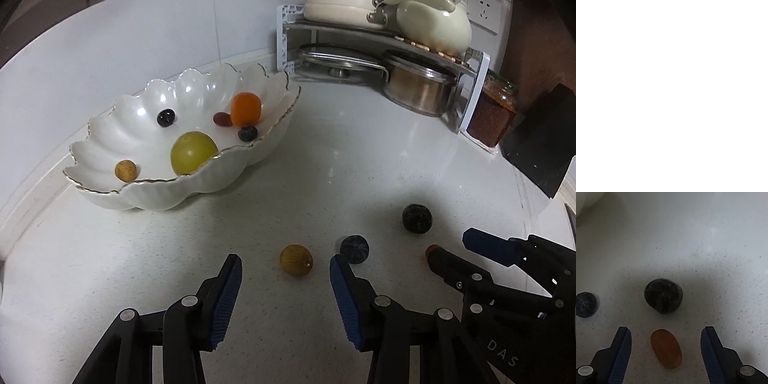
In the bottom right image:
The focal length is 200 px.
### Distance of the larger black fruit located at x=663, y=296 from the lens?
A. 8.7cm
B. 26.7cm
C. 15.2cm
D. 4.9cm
C. 15.2cm

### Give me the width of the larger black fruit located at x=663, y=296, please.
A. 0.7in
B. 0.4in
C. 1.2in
C. 1.2in

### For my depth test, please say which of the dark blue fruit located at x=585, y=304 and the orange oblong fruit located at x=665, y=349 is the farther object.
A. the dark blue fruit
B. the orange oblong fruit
A. the dark blue fruit

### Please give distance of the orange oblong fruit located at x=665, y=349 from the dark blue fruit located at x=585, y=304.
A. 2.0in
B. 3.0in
B. 3.0in

